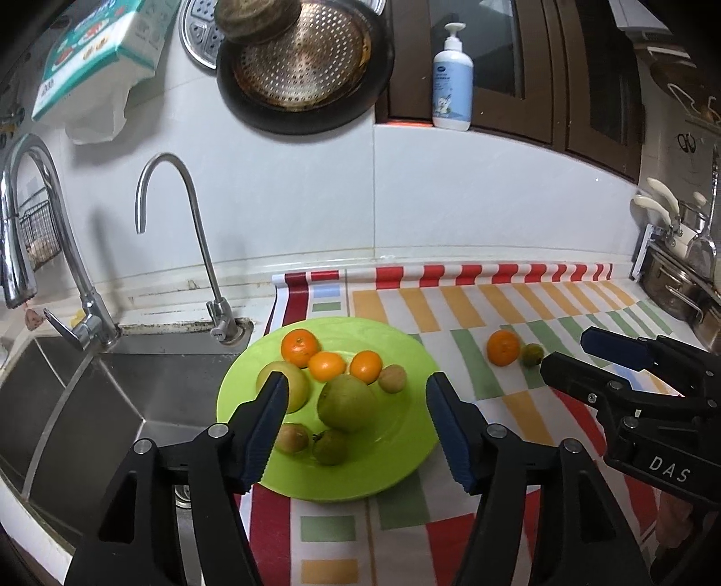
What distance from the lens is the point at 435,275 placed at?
1.379 ft

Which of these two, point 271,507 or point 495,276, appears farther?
point 495,276

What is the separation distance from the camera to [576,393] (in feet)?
0.313

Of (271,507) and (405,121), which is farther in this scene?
(405,121)

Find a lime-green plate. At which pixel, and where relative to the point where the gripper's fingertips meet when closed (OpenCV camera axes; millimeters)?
(396, 455), offset (32, 85, 67)

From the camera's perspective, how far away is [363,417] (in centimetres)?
21.2

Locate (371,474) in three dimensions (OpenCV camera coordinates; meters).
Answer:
(0.010, 0.129, 0.184)

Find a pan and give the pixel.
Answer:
(302, 63)

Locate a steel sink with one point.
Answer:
(112,397)

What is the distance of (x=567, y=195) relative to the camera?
0.376 metres

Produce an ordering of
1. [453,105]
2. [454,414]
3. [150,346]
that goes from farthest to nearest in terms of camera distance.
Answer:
[150,346], [453,105], [454,414]

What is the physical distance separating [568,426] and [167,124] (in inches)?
25.08

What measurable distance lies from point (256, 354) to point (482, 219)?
0.387 metres

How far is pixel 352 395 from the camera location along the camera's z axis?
21.3 centimetres

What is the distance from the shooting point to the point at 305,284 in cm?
42.0

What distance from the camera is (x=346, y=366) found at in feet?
0.884

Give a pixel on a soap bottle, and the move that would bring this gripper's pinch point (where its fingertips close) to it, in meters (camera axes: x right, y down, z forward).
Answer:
(451, 86), offset (0.135, -0.350, 0.156)

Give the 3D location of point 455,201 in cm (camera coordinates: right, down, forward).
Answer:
(15.0, -16.1, 38.3)

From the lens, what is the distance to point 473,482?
6.1cm

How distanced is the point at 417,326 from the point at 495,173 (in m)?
0.271

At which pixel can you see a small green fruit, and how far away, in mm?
(531, 355), 274 mm

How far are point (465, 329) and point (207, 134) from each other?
0.451 m
